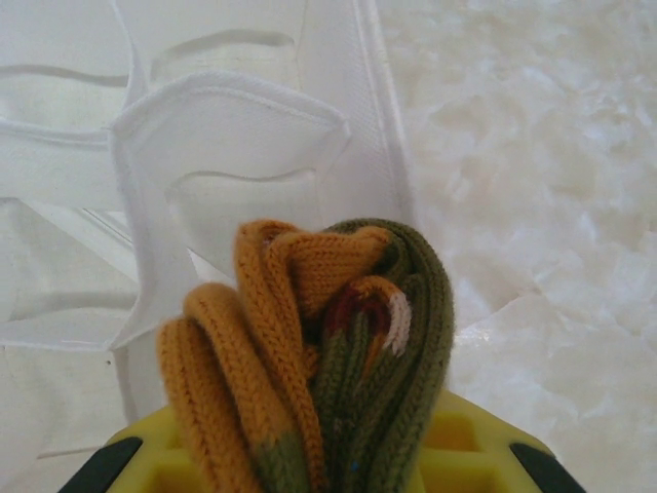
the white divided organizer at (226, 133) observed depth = 0.21 meters
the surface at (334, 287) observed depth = 0.08 meters
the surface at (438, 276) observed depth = 0.08 meters
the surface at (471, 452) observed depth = 0.06 meters
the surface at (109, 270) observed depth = 0.20 meters
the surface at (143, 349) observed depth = 0.20 meters
